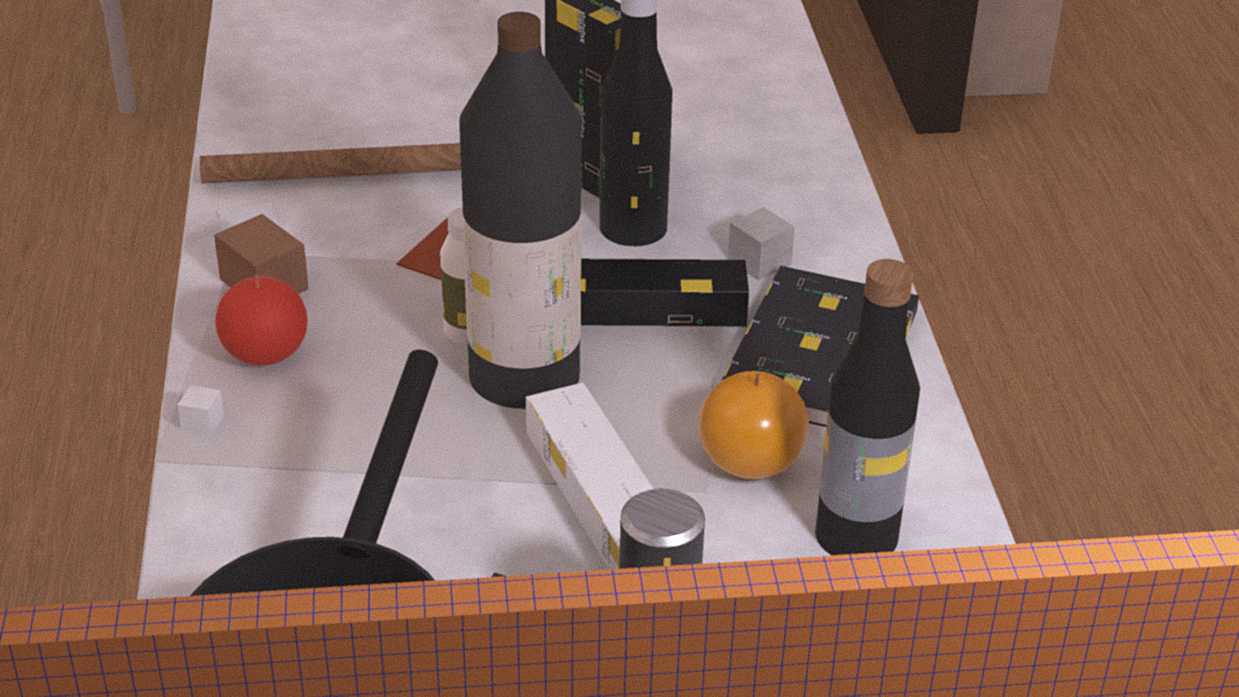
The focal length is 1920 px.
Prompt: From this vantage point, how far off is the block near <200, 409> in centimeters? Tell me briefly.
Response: 144 centimeters or so.

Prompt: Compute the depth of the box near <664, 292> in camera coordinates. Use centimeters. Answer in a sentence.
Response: The depth is 155 centimeters.

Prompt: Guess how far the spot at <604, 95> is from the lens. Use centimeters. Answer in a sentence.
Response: That's 160 centimeters.

